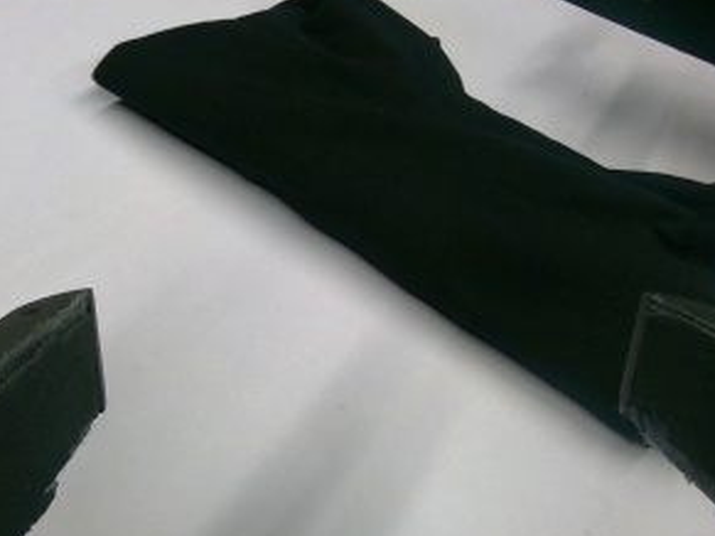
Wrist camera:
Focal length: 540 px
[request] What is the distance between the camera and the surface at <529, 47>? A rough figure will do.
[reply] Close to 16 inches.
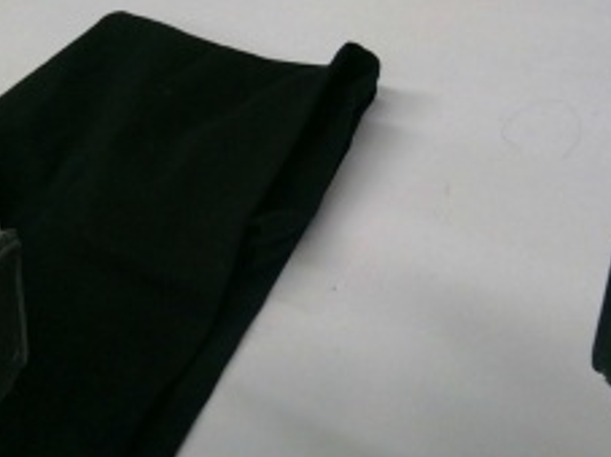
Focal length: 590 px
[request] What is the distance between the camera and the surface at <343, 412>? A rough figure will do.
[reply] Close to 7 inches.
